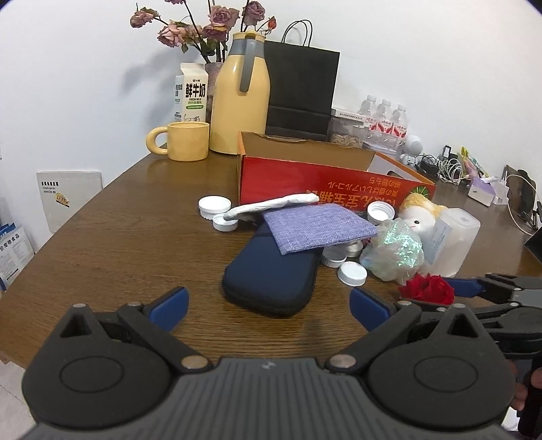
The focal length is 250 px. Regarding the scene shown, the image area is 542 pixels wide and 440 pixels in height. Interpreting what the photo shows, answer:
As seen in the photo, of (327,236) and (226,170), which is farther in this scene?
(226,170)

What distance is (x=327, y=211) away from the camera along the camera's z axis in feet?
0.888

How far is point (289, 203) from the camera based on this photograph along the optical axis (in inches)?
11.00

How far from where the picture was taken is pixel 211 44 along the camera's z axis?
1.832ft

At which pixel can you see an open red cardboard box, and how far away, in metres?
[325,179], 0.332 metres

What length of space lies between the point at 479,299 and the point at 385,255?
165 millimetres

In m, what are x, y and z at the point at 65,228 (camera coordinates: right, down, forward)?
(-0.260, 0.004, 0.246)

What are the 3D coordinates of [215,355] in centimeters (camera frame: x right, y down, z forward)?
(-3.6, 8.8, 15.5)

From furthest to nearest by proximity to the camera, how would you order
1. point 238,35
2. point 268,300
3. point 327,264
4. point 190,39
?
point 190,39, point 238,35, point 327,264, point 268,300

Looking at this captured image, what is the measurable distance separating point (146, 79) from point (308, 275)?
0.859 metres

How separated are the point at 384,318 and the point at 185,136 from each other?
0.503 meters

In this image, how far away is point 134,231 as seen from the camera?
267mm

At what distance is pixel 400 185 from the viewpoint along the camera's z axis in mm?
350

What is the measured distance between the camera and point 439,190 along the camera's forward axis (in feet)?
2.095

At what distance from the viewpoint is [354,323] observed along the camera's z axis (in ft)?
0.638

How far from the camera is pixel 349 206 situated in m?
0.359

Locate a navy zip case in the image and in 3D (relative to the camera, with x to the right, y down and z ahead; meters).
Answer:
[271,274], at (0.001, 0.038, 0.196)

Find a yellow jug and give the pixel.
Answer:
(238, 98)

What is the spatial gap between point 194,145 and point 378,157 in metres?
0.418

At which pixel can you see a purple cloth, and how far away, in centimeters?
(318, 227), 23.7 centimeters

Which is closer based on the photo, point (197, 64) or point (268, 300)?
point (268, 300)
